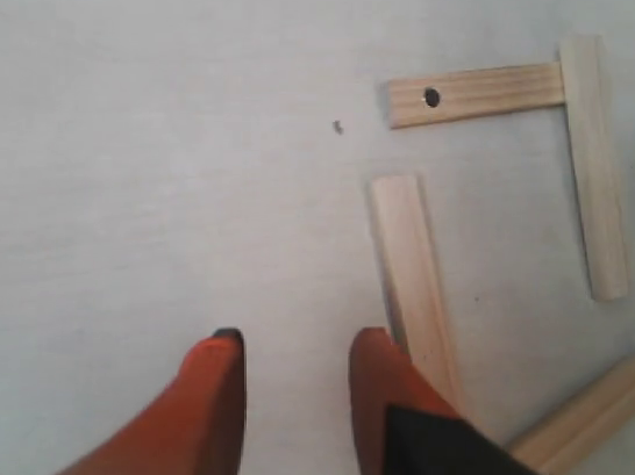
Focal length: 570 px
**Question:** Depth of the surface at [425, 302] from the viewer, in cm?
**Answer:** Around 20.7 cm.

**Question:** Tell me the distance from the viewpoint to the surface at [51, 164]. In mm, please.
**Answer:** Around 171 mm.

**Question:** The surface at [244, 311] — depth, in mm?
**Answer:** About 188 mm.

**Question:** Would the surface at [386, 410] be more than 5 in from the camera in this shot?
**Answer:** No

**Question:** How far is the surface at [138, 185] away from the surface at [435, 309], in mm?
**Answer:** They're about 112 mm apart.

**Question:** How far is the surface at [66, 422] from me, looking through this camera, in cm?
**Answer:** 16.4 cm, roughly.

